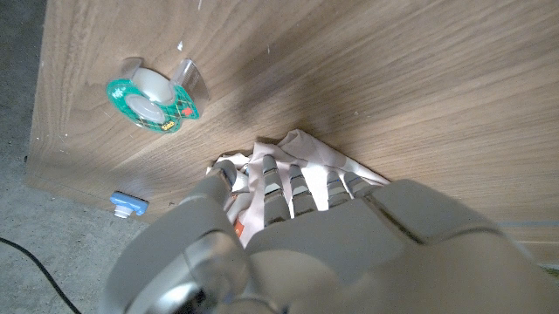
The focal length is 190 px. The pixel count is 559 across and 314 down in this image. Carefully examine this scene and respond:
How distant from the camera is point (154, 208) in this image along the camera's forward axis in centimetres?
56.6

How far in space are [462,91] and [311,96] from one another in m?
0.099

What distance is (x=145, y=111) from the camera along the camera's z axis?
0.164m

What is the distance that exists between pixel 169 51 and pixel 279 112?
92 millimetres

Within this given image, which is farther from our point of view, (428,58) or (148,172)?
(148,172)

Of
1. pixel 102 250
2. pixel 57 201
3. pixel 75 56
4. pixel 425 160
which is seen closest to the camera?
pixel 75 56

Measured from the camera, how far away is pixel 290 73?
13.9 cm

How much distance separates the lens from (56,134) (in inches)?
11.01

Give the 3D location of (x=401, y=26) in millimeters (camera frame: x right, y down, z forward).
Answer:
(68, -68, 105)

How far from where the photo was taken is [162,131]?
0.182m

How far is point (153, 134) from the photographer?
0.779 ft

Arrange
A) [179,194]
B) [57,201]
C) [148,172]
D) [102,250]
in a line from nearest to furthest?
[148,172], [179,194], [57,201], [102,250]

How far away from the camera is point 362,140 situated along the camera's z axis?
18.4 cm

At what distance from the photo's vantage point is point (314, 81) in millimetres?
141

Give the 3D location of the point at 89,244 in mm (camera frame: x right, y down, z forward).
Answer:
(-688, 281, 719)

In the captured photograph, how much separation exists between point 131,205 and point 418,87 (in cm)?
60.8

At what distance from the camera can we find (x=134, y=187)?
431 mm

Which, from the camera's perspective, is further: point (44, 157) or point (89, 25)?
point (44, 157)

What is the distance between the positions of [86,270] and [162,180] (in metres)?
0.666

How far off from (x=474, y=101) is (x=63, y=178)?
726 mm

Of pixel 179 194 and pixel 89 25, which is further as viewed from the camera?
pixel 179 194

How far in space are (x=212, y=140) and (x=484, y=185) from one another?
0.996 feet

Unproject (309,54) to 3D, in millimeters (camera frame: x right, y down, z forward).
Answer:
(22, -64, 125)
